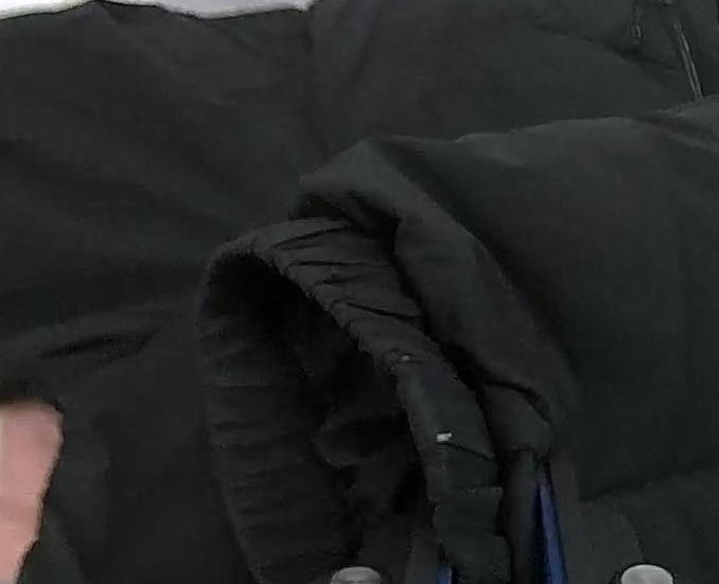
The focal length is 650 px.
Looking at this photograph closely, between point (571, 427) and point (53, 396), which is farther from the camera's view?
point (53, 396)

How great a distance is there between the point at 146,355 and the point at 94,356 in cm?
2.0

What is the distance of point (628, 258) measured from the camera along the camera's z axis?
127 millimetres

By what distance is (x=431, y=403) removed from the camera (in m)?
0.094

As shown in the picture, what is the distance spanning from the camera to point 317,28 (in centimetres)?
32.6

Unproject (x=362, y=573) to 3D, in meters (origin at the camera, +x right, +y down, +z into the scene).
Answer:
(-0.001, 0.037, 0.081)

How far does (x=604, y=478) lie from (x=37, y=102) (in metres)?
0.250

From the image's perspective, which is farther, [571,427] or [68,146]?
[68,146]

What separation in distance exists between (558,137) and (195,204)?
0.472 feet

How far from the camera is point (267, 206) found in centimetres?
24.5

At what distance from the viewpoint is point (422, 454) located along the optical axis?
0.091 metres

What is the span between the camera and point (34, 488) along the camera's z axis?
0.196 metres

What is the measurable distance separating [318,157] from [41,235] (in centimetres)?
11.7

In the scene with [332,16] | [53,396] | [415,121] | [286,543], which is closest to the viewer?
[286,543]

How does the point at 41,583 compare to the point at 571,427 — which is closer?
the point at 571,427

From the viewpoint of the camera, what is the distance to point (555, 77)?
1.035 ft

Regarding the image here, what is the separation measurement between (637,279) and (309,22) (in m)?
0.266

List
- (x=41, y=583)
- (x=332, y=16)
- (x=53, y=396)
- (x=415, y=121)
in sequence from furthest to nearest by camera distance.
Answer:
(x=332, y=16), (x=415, y=121), (x=53, y=396), (x=41, y=583)

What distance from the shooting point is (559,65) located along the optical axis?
1.057 ft

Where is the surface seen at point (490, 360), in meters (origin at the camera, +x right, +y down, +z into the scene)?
(0.022, 0.012, 0.108)

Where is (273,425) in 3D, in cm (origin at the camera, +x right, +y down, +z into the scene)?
(-1.7, 2.6, 12.6)

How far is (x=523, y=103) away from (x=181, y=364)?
0.204 metres

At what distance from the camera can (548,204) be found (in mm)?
129
